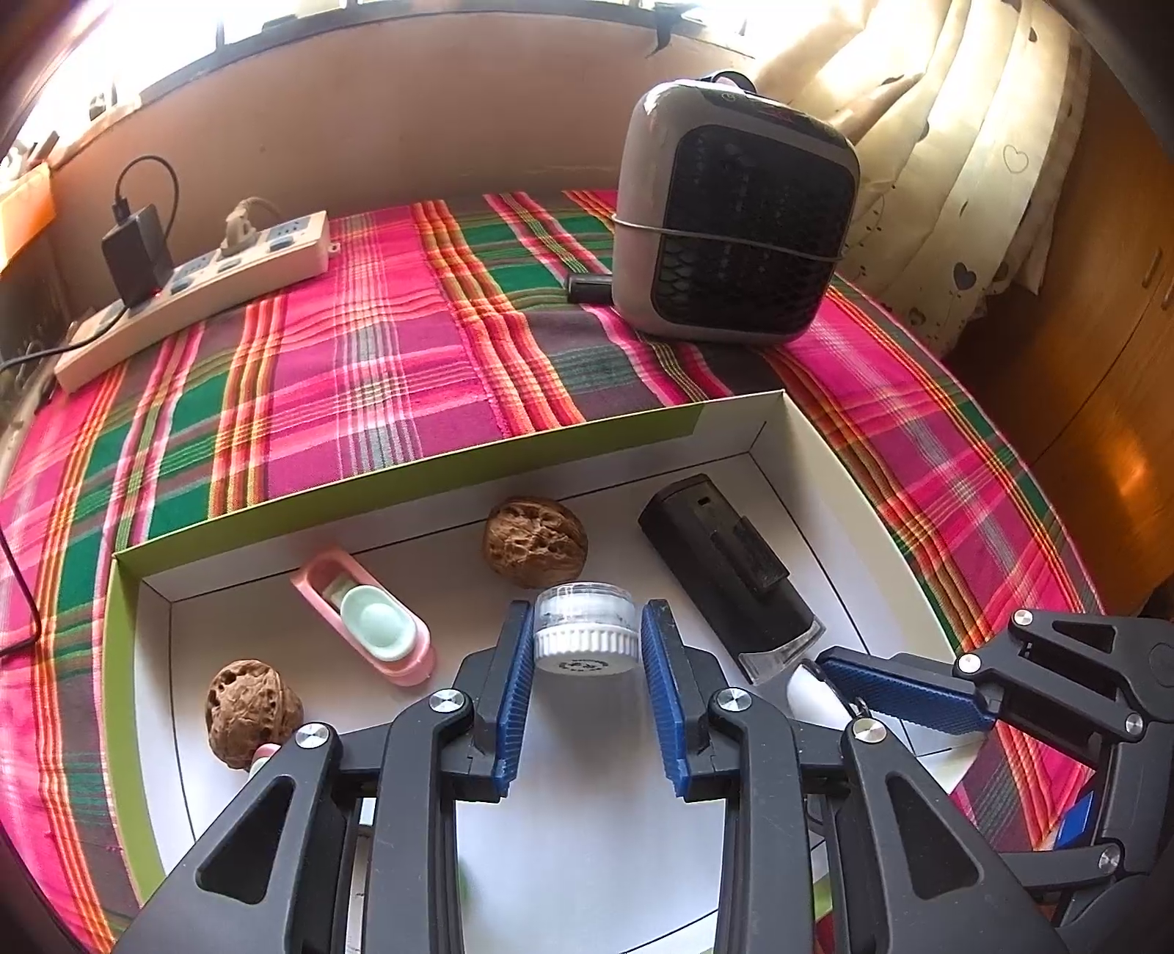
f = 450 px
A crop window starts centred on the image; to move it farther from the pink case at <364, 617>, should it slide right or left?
right

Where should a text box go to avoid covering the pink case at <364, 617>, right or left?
right

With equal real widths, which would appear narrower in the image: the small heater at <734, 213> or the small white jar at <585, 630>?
the small heater

